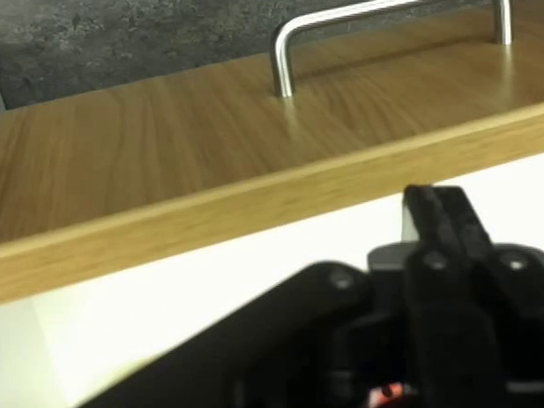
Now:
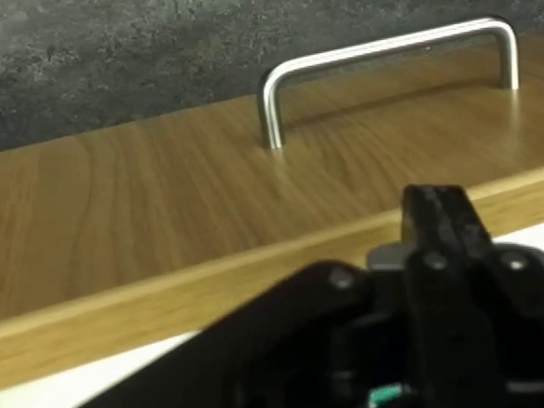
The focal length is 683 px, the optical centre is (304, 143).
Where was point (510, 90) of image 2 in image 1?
[504, 45]
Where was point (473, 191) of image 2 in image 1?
[459, 128]
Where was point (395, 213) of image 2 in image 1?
[389, 146]
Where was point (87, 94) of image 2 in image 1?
[111, 62]
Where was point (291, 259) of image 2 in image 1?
[297, 184]
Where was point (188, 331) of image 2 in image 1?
[209, 244]
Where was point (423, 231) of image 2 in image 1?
on the gripper
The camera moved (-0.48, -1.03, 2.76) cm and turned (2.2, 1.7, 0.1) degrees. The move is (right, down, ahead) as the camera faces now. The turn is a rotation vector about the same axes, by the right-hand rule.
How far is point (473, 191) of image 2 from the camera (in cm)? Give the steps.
Same point in image 1: (459, 128)
Lens distortion: small
Without the rotation = (459, 128) rotated by (-2.2, -1.7, -0.1) degrees = (438, 154)
Shift in y = 154 - 191 = -37 px
Pixels from centre = 154 - 143 = 11 px
Depth = (focal length * move down - pixels from centre * move ahead) / shift = (683 * (-1.03) - 11 * 2.76) / (-37) = (-703.49 - 30.36) / (-37) = -733.85 / (-37) = 19.8 cm
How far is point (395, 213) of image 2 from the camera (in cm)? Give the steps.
Same point in image 1: (389, 146)
Lens distortion: small
Without the rotation = (389, 146) rotated by (-2.2, -1.7, -0.1) degrees = (369, 172)
Shift in y = 172 - 213 = -41 px
Pixels from centre = 172 - 143 = 29 px
Depth = (focal length * move down - pixels from centre * move ahead) / shift = (683 * (-1.03) - 29 * 2.76) / (-41) = (-703.49 - 80.04) / (-41) = -783.53 / (-41) = 19.1 cm
